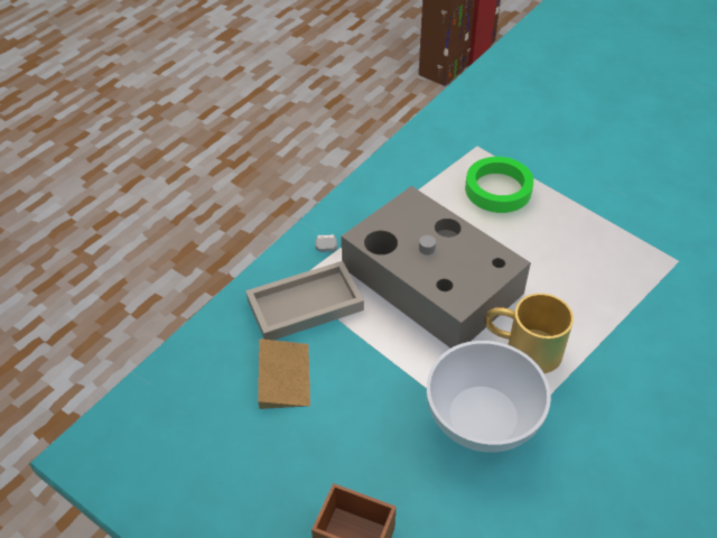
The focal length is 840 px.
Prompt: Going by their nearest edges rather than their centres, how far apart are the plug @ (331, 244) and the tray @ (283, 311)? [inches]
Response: 1.6

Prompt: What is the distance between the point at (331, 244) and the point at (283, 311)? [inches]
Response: 5.4

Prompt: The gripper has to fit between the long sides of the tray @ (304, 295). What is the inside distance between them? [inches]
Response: 2.5

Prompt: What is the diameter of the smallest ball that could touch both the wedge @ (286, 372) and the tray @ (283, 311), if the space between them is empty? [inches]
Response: 0.2

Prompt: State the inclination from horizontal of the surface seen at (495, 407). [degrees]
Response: 0

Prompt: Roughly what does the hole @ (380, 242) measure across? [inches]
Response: 1.8

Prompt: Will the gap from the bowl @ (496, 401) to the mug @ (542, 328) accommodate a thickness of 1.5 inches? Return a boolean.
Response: False

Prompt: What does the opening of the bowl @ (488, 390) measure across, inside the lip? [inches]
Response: 5.4

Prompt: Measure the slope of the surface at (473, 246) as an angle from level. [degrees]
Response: 0

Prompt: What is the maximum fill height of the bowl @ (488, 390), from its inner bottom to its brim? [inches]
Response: 2.2

